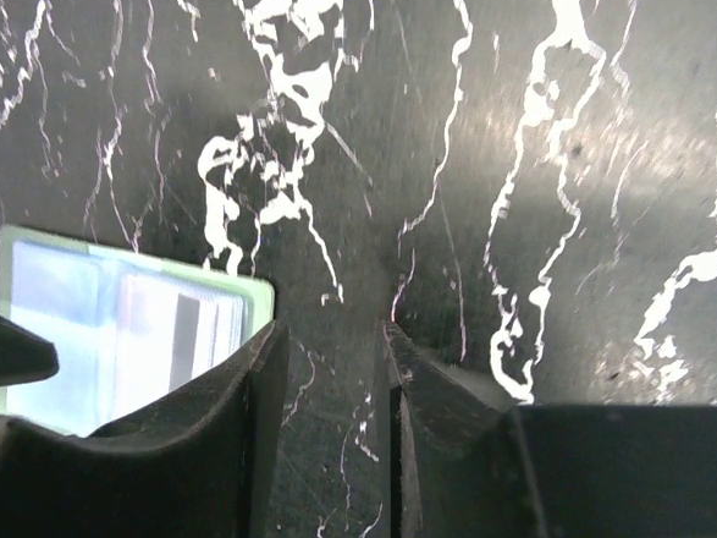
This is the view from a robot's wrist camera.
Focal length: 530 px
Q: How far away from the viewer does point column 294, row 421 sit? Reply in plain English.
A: It's roughly 241 mm from the lens.
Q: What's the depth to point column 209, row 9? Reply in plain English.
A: It's about 227 mm away.
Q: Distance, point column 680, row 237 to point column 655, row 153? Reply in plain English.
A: I get 31 mm.
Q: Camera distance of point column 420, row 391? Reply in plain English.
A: It's roughly 92 mm from the lens.
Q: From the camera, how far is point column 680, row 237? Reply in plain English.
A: 185 mm, roughly.
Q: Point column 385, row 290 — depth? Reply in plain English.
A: About 220 mm.
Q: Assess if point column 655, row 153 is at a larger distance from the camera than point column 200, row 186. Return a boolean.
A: false
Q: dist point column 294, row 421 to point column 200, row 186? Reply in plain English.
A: About 115 mm.
